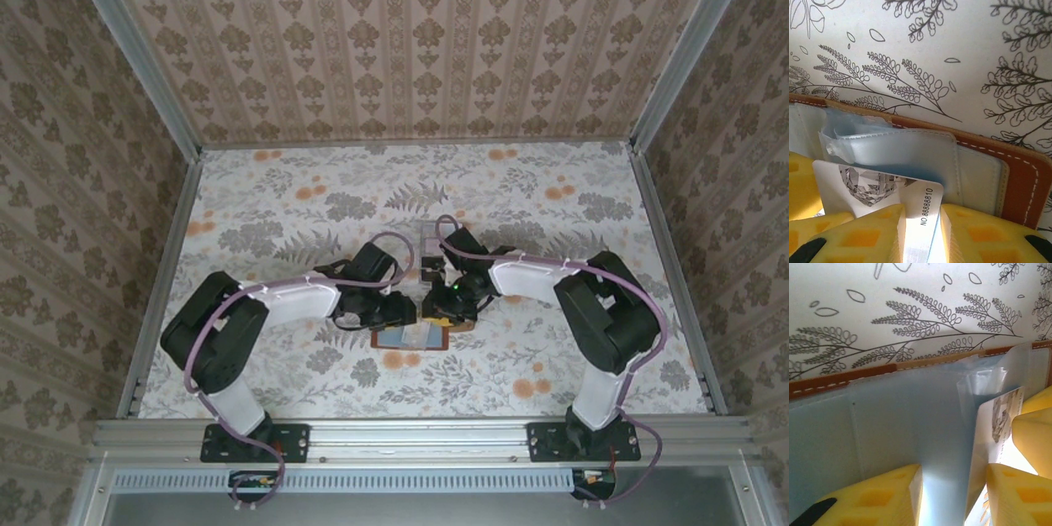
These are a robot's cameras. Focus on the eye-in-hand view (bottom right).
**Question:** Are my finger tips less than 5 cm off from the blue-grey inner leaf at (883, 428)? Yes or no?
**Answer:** Yes

